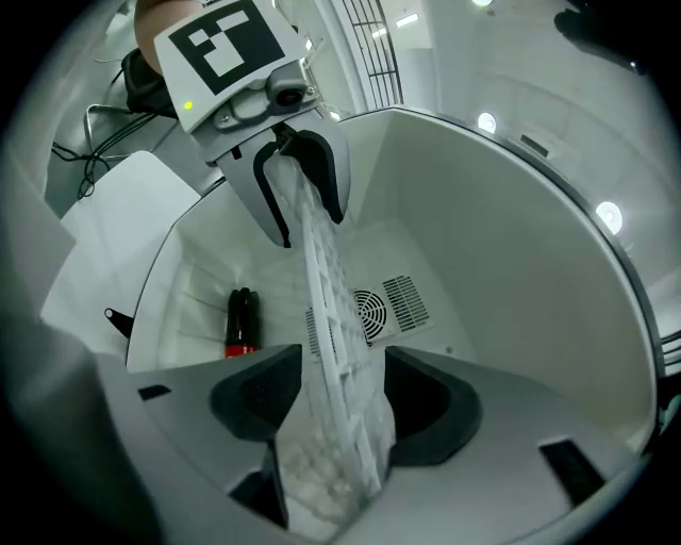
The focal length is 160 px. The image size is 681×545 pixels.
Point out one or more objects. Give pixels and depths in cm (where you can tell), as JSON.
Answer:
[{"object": "bottle", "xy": [241, 319], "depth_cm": 25.9}, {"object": "shelf", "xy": [335, 308]}]

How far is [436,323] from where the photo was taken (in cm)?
21.4

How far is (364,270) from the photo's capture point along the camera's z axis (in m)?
0.293

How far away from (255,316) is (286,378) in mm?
260

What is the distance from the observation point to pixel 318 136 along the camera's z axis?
11.3 cm

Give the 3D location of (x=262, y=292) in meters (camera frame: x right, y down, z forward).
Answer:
(-0.174, 0.049, 0.335)

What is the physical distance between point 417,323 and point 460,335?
0.067 metres

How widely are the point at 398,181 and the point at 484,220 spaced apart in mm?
177

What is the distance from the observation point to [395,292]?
0.257 metres

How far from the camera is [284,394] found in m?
0.069

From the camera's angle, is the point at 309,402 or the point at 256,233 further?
the point at 256,233

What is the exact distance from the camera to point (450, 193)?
138 mm

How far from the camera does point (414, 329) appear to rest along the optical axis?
22.0 centimetres

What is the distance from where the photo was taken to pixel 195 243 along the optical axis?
0.237 m

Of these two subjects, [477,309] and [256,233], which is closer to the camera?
[477,309]

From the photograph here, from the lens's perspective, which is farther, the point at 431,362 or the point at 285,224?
the point at 285,224

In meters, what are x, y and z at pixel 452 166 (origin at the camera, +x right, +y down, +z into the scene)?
(0.106, -0.097, 0.117)

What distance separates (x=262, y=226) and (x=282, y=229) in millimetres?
18
